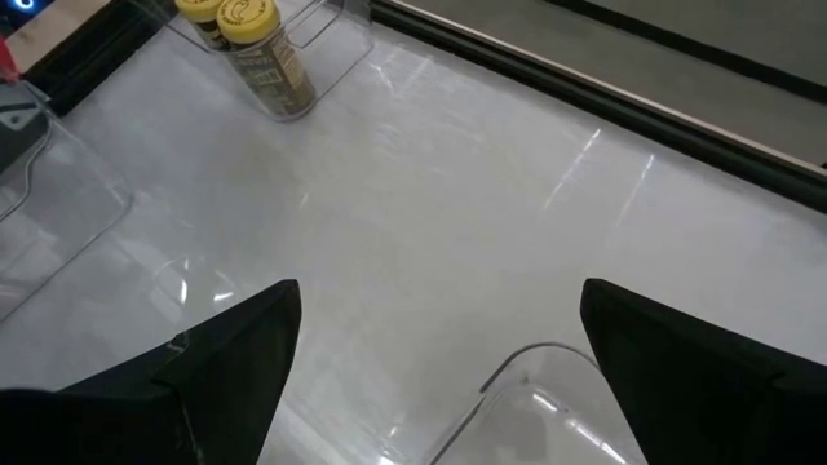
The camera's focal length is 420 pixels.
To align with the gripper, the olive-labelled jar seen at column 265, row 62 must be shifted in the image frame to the right.
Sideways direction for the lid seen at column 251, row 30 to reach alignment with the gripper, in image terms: right.
